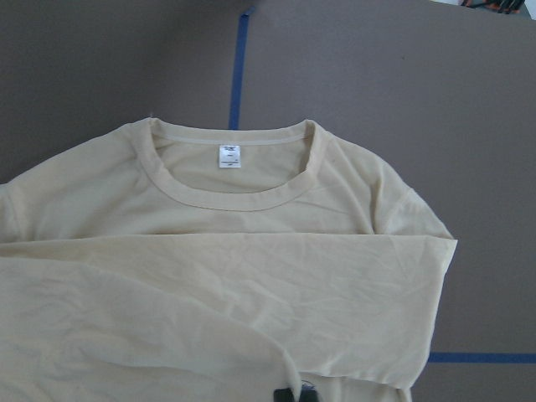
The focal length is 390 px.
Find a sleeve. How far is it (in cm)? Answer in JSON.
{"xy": [10, 234], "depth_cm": 31.8}
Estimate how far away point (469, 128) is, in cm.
44.2
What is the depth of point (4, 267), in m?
0.303
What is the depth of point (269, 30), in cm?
39.7
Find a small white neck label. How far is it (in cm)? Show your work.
Position in the image: (229, 152)
Edges: (230, 145), (230, 167)
Size in pixels = 167 − 145 = 22 px
Real size ≈ 2.1 cm
Depth = focal length × real size ÷ size in pixels = 390 × 2.1 ÷ 22 = 37.2 cm
